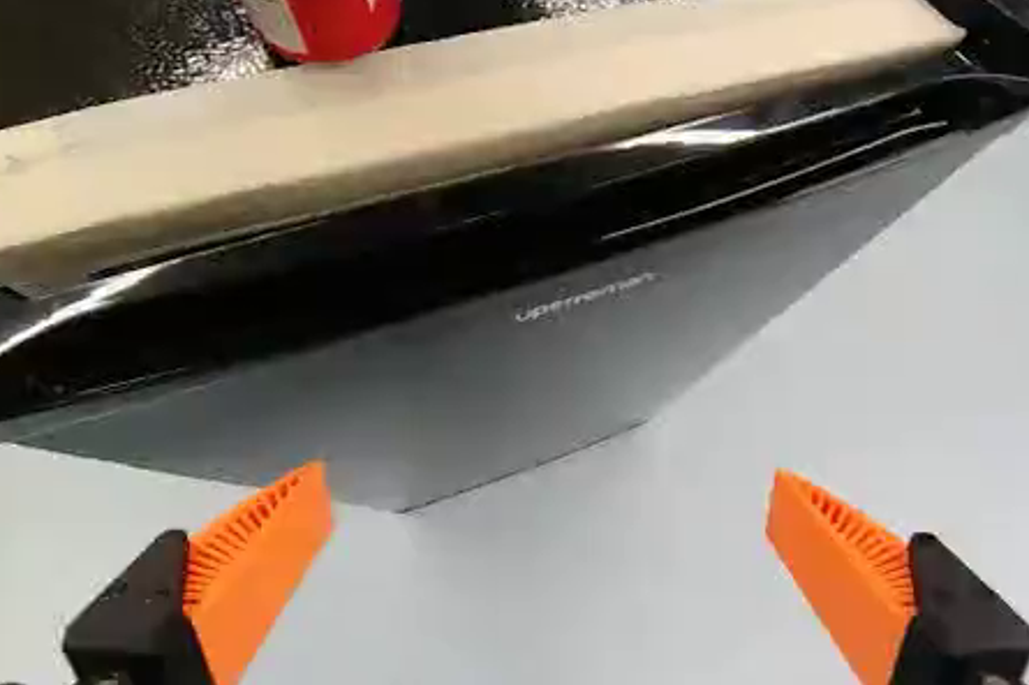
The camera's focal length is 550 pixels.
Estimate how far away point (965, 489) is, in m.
1.040
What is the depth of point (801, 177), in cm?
25.1
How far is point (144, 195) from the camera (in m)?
0.196
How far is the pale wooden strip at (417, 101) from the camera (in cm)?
22.2
